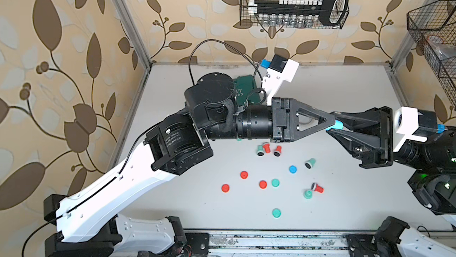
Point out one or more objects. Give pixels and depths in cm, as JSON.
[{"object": "black white tool in basket", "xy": [331, 8], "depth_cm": 85.3}]
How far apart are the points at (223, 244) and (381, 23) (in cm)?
101.9
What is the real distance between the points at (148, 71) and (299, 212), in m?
0.914
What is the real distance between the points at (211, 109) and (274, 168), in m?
0.628
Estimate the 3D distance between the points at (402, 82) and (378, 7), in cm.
39.7
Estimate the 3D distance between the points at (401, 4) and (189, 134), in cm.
100.0
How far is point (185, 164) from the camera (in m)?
0.387
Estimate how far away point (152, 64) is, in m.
1.253
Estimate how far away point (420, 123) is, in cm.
35.4
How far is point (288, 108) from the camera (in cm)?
39.8
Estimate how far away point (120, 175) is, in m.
0.386
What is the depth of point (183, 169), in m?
0.393
